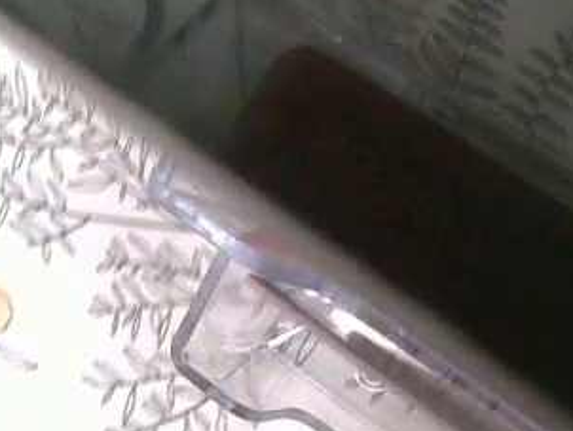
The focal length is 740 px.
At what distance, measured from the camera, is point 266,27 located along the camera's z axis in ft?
0.40

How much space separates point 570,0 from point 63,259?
98mm

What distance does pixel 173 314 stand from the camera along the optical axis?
0.13 m

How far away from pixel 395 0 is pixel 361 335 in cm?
5.2

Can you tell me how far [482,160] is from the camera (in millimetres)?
107

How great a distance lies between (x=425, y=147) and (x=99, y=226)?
62mm

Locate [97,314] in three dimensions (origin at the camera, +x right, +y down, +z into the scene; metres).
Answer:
(-0.034, 0.018, 0.139)

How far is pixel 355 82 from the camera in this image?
0.380ft

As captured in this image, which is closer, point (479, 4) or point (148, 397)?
point (479, 4)

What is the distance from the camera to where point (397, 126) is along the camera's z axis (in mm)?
113

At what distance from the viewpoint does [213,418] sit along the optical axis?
0.423 feet

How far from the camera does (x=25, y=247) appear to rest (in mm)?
145

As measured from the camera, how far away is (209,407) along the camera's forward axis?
0.13m

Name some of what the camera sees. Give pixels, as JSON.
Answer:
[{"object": "clear plastic case", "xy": [262, 344]}]

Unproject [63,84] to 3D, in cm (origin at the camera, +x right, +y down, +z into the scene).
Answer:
(-4.0, -2.4, 14.0)

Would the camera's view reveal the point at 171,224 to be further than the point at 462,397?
Yes
